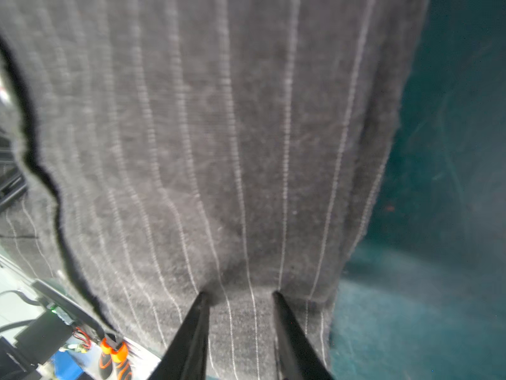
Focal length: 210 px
[INFO] offset to the fabric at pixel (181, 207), gripper frame: 0.017 m left, 0.046 m up and 0.003 m forward
